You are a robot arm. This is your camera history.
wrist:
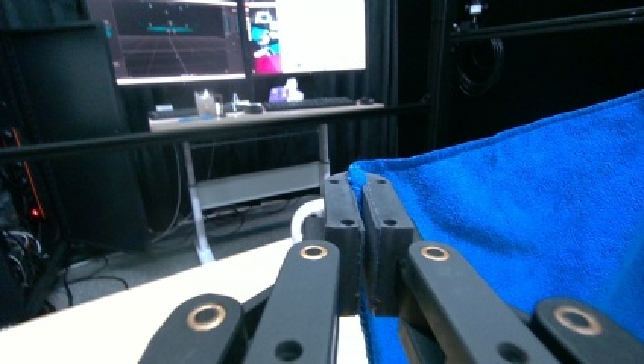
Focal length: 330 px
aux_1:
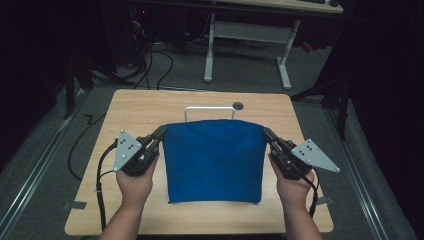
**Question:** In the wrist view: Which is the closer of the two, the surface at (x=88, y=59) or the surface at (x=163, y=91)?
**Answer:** the surface at (x=88, y=59)

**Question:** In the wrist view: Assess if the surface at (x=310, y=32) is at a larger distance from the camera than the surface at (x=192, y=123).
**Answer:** yes

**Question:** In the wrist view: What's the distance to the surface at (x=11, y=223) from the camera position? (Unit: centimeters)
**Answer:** 141 cm

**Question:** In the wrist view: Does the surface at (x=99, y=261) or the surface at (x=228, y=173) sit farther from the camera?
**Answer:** the surface at (x=228, y=173)

